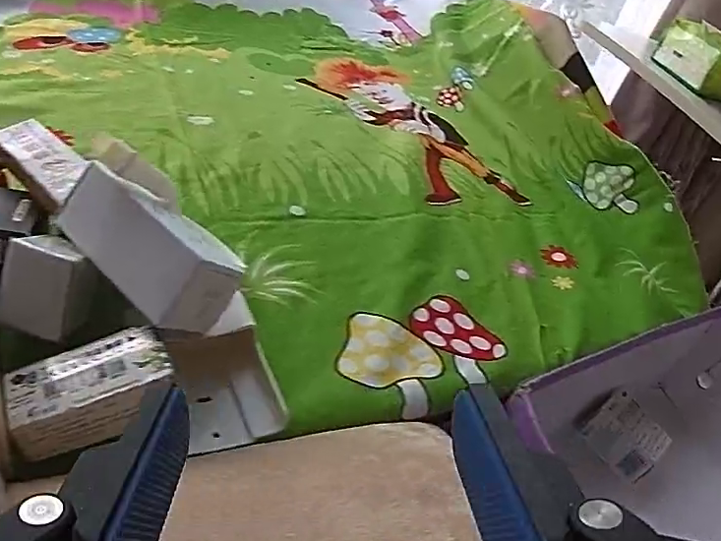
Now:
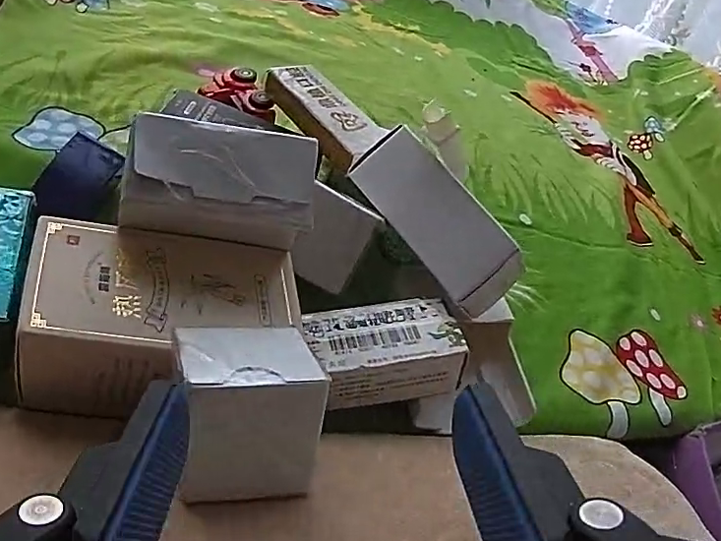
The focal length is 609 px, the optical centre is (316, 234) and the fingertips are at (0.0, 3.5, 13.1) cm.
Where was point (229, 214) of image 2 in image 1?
out of view
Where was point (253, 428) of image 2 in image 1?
out of view
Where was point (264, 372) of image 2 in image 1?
out of view
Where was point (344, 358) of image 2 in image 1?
[55, 403]
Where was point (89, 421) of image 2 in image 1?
out of view
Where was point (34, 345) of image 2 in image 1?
out of view
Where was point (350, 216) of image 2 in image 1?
[47, 265]
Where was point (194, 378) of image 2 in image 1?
out of view
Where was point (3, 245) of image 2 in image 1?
out of view
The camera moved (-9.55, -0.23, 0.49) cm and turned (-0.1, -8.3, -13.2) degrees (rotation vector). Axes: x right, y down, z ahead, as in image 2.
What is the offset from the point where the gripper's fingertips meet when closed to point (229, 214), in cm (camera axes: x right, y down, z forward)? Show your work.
Same point in image 1: out of view, so can't triangulate
Estimated depth ≈ 19.9 cm
Right of the camera = (x - centre x) × depth / focal length = (229 - 316) × 19.9 / 609 = -2.8 cm
Down from the camera = (y - centre y) × depth / focal length = (214 - 234) × 19.9 / 609 = -0.7 cm
Offset = (right, down, depth) - fingertips = (-2.8, -0.7, 19.9) - (0.0, 3.5, 13.1) = (-2.8, -4.2, 6.8) cm
Between the fingers? no
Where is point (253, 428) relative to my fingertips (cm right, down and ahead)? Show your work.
Same point in image 1: out of view, so can't triangulate
Estimated depth ≈ 16.0 cm
Right of the camera ≈ -1.7 cm
Down from the camera ≈ 5.3 cm
Offset = (right, down, depth) - fingertips = (-1.7, 5.3, 16.0) - (0.0, 3.5, 13.1) = (-1.7, 1.8, 2.9) cm
Between the fingers? no
